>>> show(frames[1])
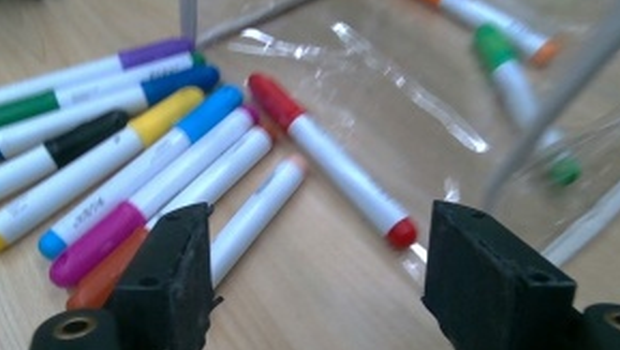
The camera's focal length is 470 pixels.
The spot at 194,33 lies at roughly 29.8 cm from the camera.
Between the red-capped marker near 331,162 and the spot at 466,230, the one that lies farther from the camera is the red-capped marker near 331,162.
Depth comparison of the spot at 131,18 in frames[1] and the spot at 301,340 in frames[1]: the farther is the spot at 131,18 in frames[1].
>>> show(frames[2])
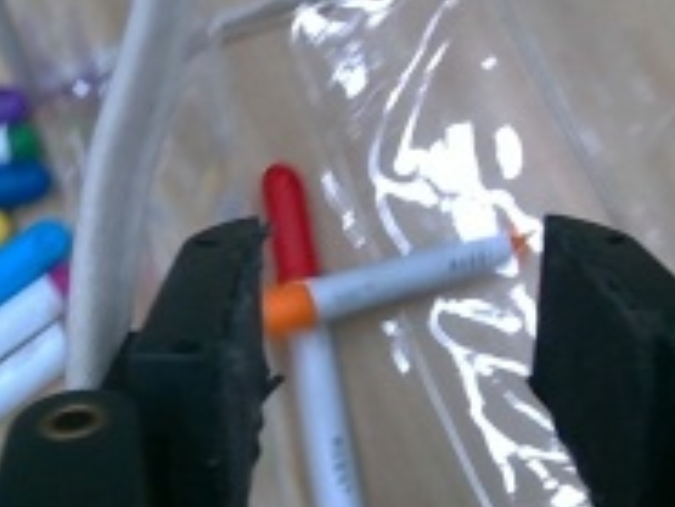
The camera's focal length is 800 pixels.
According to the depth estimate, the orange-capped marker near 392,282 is 28.3 cm from the camera.
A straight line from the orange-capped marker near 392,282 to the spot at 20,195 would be 13.5 cm long.
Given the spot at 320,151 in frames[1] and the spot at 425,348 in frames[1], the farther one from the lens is the spot at 320,151 in frames[1].
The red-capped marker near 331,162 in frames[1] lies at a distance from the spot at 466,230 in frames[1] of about 15.5 cm.
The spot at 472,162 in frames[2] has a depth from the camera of 31.2 cm.
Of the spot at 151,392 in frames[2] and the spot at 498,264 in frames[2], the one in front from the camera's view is the spot at 151,392 in frames[2].
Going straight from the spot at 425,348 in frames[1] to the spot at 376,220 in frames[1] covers 6.2 cm.
